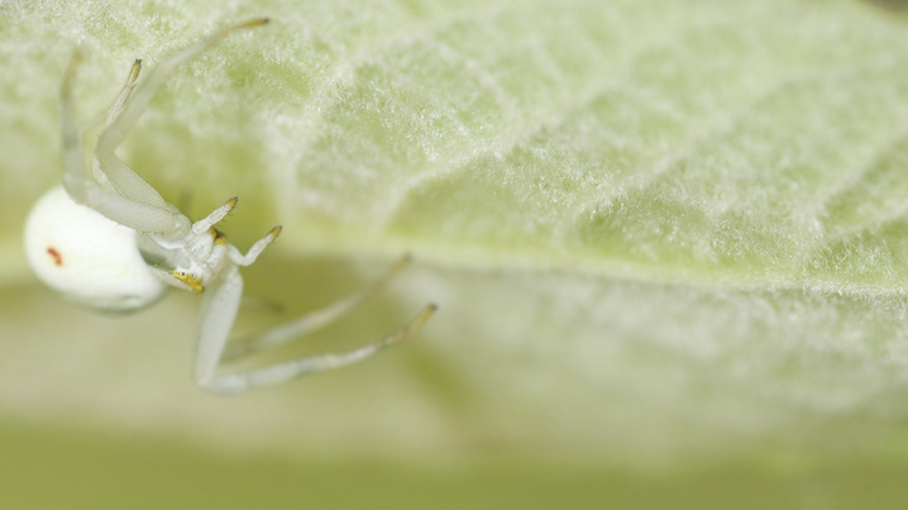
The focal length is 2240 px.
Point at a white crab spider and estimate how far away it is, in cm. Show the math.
Location: (166, 243)
Opposite edges: (60, 117), (325, 370)
Apparent span = sqrt((325 - 60)^2 + (370 - 117)^2) = 366 px
Physical span ≈ 1.4 cm
Distance from the camera = focal length * physical span / apparent span = 2240 * 1.4 / 366 = 8.6 cm
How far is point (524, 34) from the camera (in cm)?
7.2
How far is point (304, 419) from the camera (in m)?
0.096
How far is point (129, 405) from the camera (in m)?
0.096
